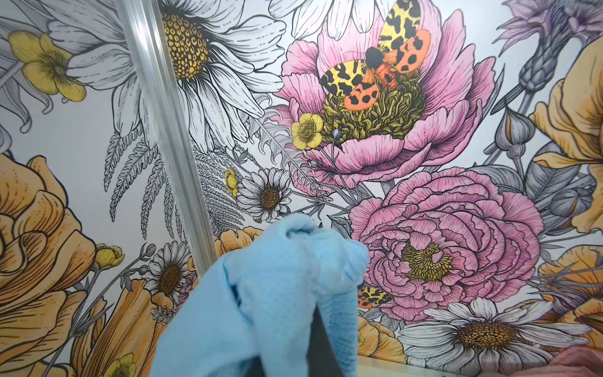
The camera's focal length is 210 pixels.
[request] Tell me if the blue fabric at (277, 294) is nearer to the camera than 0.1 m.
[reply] yes
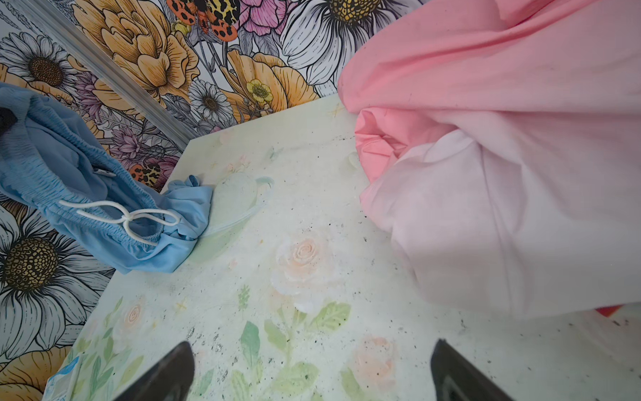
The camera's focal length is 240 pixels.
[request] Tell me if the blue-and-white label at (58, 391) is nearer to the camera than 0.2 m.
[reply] no
